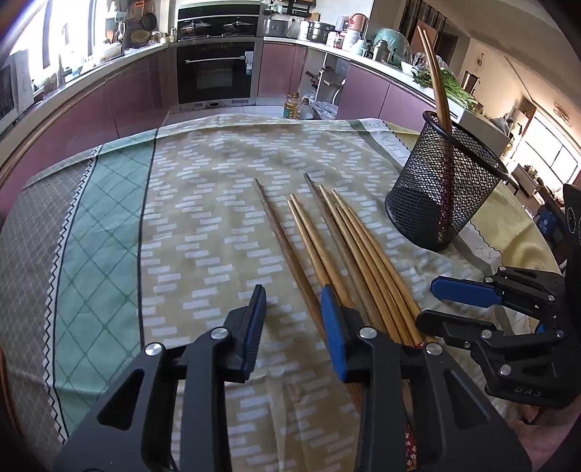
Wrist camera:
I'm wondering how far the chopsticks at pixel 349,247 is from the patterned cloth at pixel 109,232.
18.5 cm.
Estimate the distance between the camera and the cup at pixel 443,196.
13.8 cm.
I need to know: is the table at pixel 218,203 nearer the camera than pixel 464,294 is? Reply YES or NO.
NO.
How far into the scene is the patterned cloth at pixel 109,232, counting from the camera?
13.0 cm.
